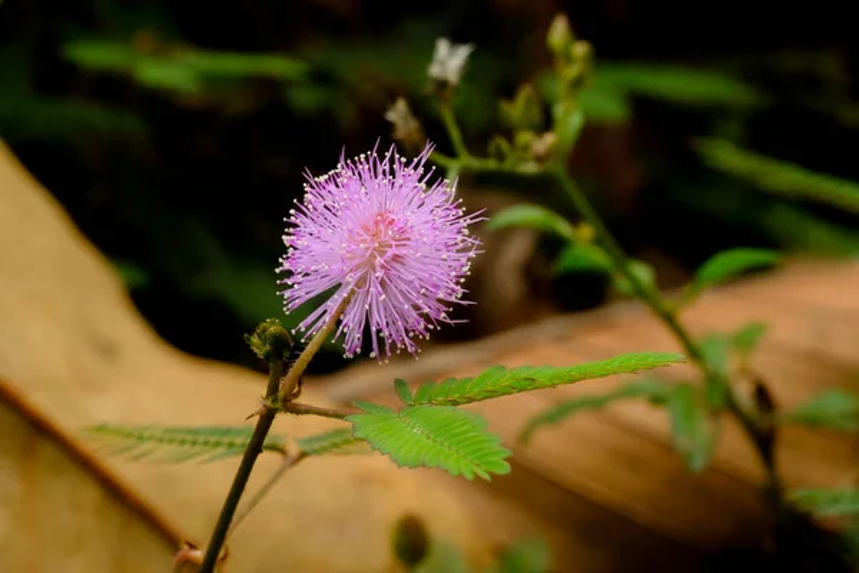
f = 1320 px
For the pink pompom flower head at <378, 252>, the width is 0.021 meters.
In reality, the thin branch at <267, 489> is 0.001 meters wide.
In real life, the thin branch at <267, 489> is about 0.011 meters long.
